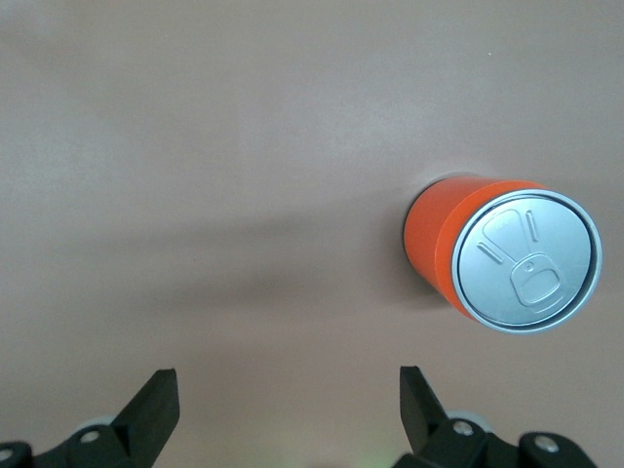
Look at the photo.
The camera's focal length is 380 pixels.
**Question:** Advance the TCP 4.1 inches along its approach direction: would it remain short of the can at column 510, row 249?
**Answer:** yep

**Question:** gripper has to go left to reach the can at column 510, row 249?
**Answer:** nope

